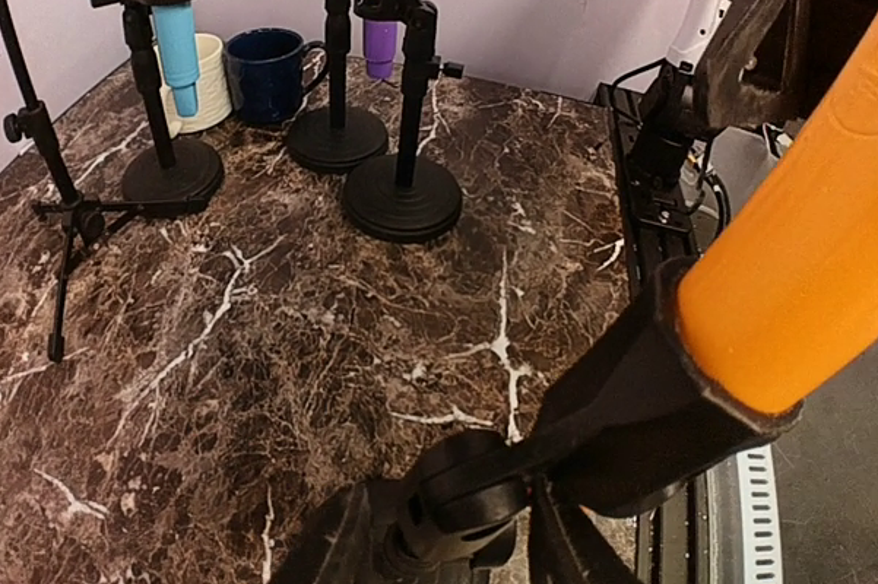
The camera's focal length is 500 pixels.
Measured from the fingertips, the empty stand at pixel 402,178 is 0.378 m away.
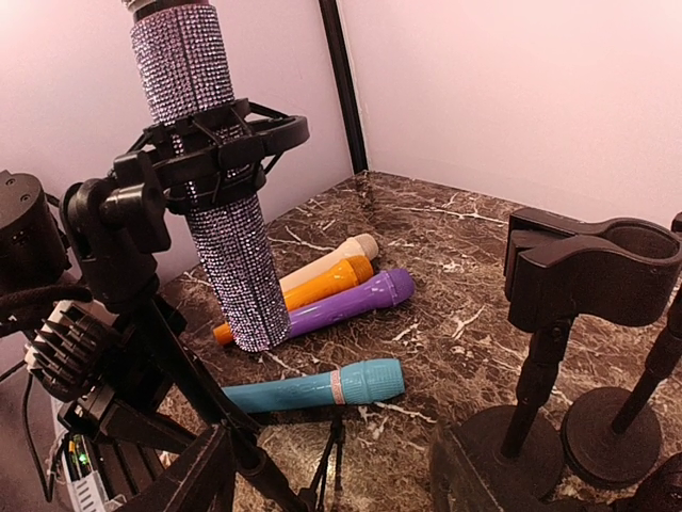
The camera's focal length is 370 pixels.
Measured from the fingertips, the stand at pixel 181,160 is 0.106 m away.
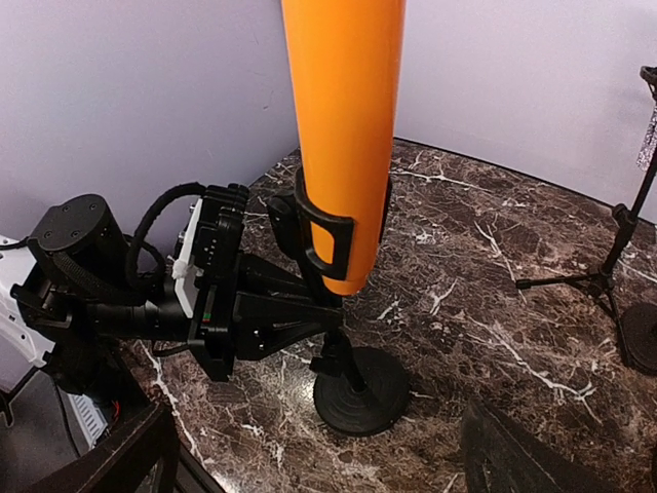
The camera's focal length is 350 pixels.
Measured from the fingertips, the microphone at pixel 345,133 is 0.087 m away.
